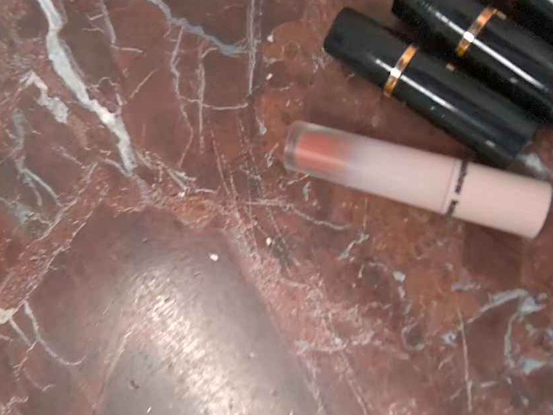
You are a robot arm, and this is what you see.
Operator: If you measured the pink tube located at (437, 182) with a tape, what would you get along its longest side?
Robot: around 9.1 cm
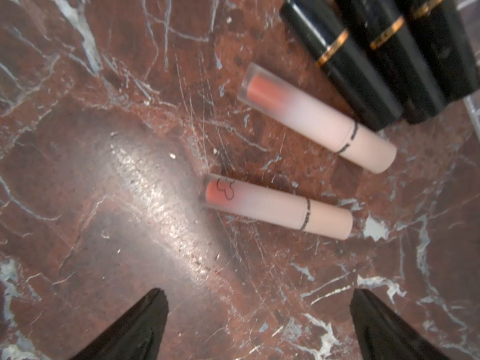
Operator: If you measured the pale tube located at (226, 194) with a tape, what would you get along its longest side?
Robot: around 9.1 cm
